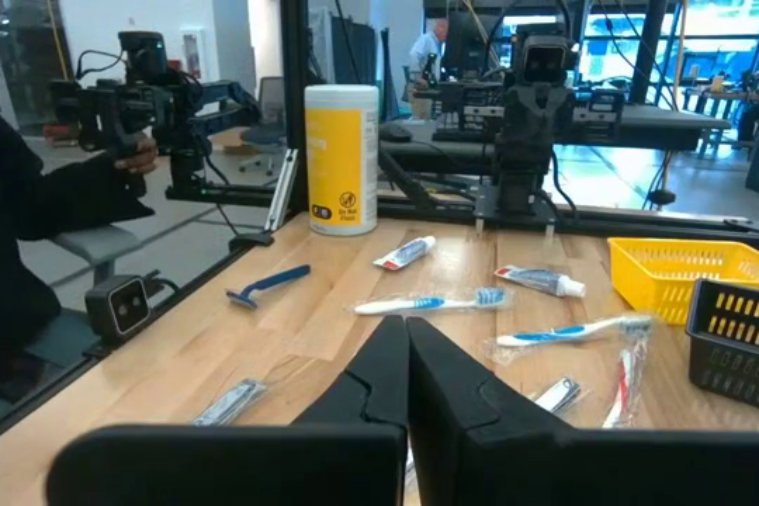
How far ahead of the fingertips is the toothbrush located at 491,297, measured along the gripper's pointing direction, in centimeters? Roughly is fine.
34cm

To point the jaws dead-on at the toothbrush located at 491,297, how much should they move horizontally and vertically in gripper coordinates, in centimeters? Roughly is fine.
12cm right / 15cm down

